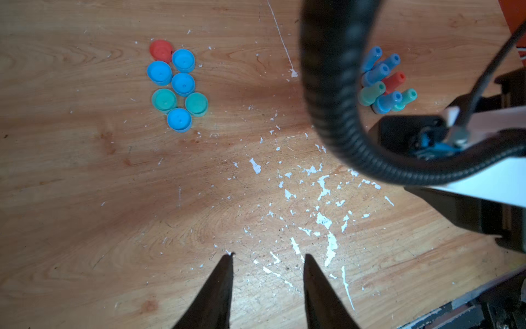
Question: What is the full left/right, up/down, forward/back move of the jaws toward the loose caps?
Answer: left by 10.1 centimetres, up by 6.3 centimetres and forward by 17.8 centimetres

